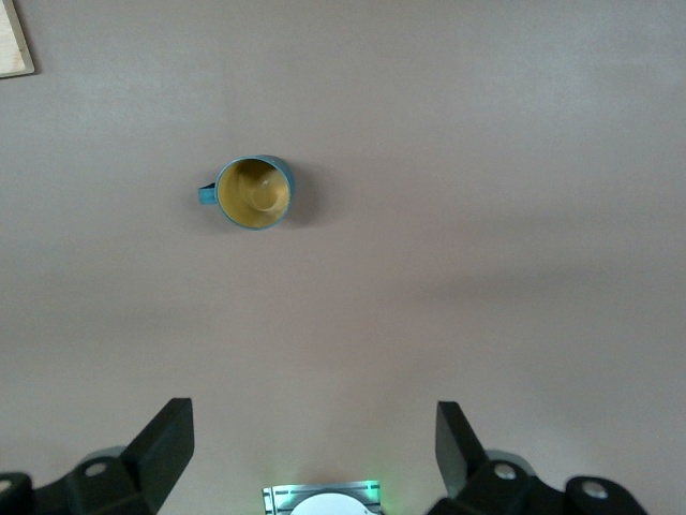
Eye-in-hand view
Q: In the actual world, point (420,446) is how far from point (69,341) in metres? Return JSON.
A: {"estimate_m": 0.564}
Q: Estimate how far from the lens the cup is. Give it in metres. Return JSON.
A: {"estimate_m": 0.546}
